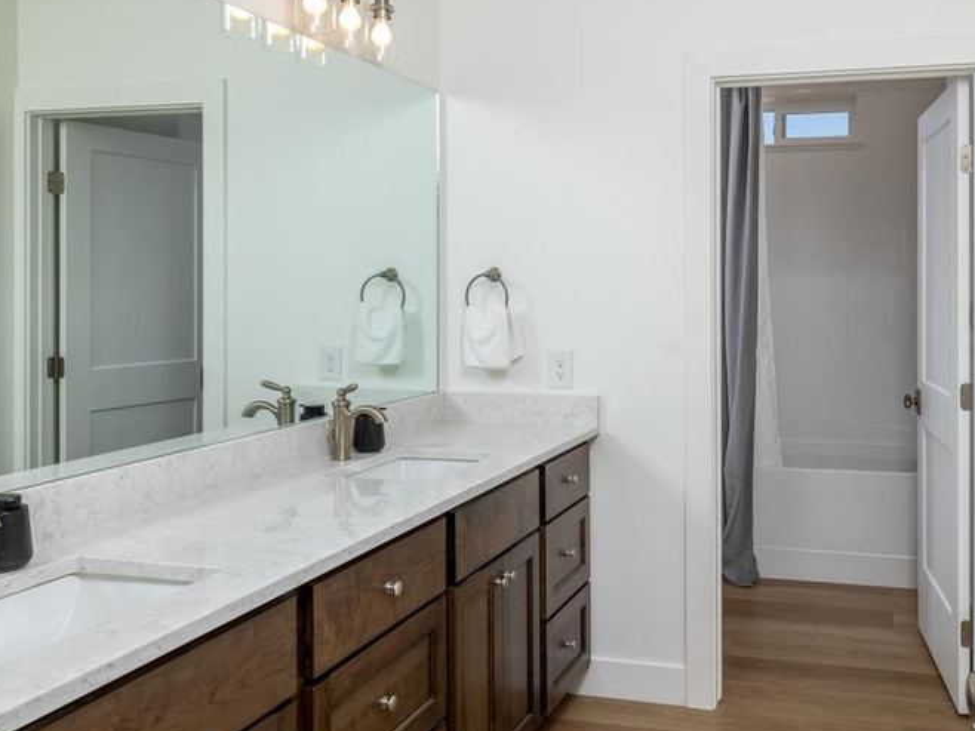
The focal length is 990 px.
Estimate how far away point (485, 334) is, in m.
3.107
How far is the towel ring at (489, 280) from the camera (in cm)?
315.8
